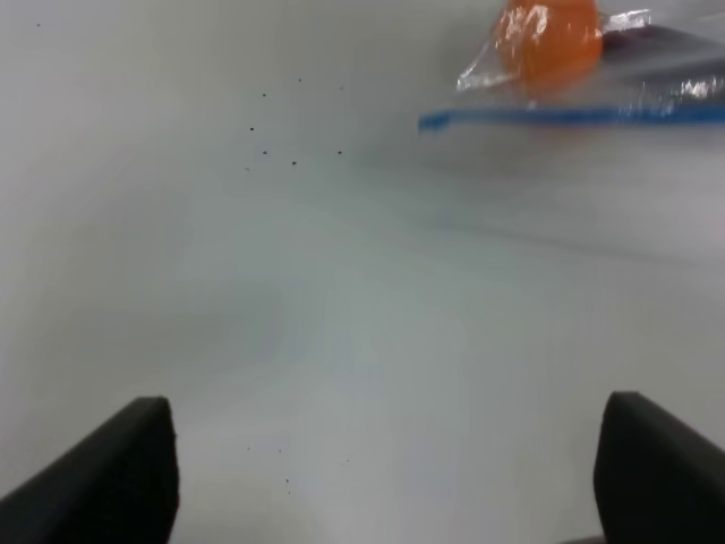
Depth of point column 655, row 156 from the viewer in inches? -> 19.7
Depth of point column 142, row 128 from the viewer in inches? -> 21.2
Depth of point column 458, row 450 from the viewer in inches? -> 15.0
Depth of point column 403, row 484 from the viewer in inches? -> 14.7
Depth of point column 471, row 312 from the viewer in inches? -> 16.9
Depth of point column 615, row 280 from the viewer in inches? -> 17.2
